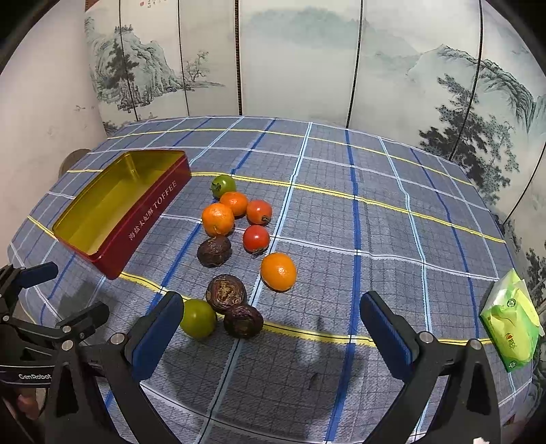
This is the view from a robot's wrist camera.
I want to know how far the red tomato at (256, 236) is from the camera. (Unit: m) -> Approx. 0.230 m.
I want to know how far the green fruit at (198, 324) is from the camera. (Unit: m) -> Approx. 0.159 m.
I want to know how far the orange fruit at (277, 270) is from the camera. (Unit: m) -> Approx. 0.198 m.
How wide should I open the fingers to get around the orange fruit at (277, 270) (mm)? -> Approx. 34 mm.
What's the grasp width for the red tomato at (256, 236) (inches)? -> Approx. 1.2 in.
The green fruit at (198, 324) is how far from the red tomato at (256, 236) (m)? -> Approx. 0.113 m.
